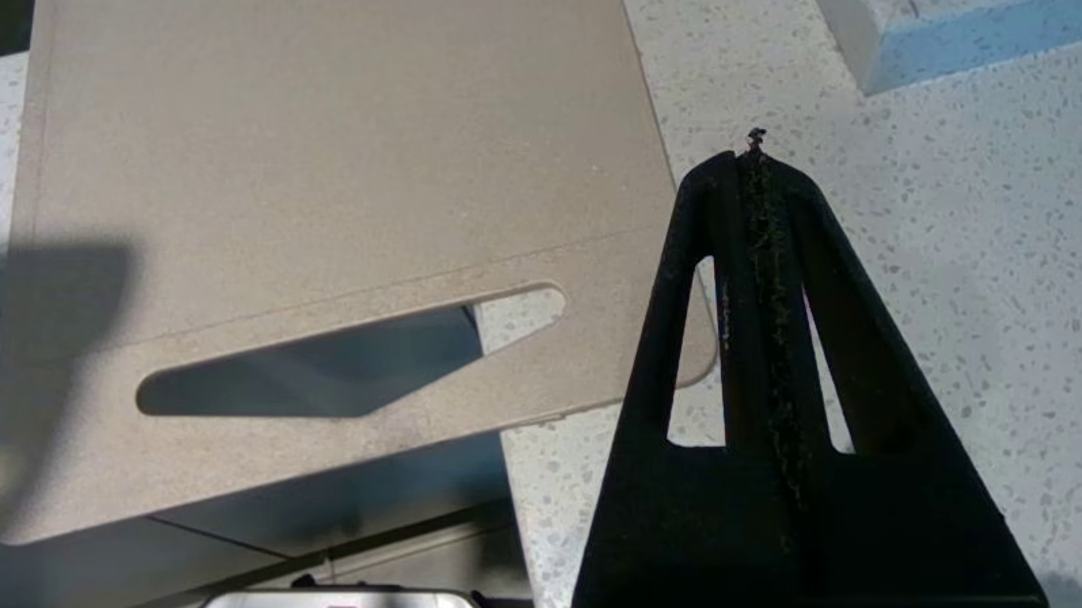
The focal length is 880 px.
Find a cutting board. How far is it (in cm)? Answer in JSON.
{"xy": [334, 60], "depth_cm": 38.3}
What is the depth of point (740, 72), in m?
0.378
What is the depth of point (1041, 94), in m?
0.371
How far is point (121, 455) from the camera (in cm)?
29.5
